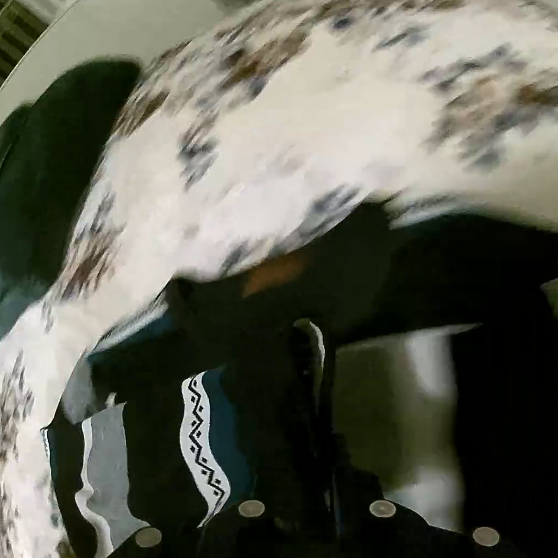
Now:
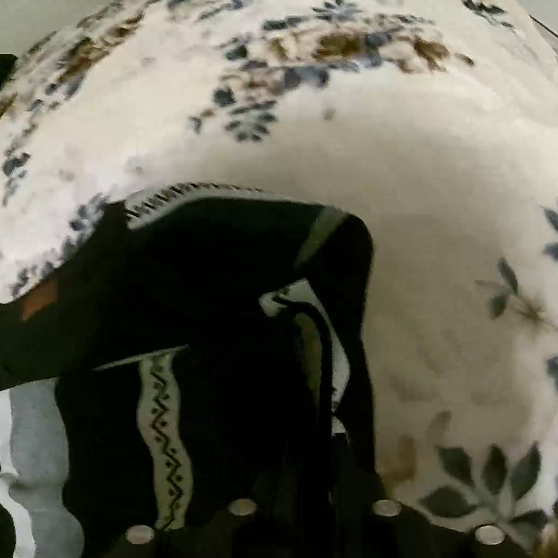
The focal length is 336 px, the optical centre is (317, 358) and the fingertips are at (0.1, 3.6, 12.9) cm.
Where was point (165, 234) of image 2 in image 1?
[436, 235]
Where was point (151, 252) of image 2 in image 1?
[421, 248]
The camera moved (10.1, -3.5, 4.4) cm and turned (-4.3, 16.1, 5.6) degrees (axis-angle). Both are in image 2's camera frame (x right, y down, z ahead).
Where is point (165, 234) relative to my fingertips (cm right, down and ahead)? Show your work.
In image 1: (436, 235)
Lens distortion: too large to triangulate
Estimated depth: about 15.7 cm
Right of the camera: about -8.1 cm
Down from the camera: about -6.6 cm
From the fingertips = (right, down, depth) - fingertips = (-8.1, -6.6, 15.7) - (0.1, 3.6, 12.9) = (-8.2, -10.2, 2.8) cm
Is that point where the fingertips would close? no
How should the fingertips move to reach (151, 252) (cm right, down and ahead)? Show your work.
In image 1: (421, 248)
Lens distortion: too large to triangulate
Estimated depth: about 15.8 cm
Right of the camera: about -8.9 cm
Down from the camera: about -5.7 cm
From the fingertips = (right, down, depth) - fingertips = (-8.9, -5.7, 15.8) - (0.1, 3.6, 12.9) = (-9.0, -9.3, 2.9) cm
Is that point where the fingertips would close? no
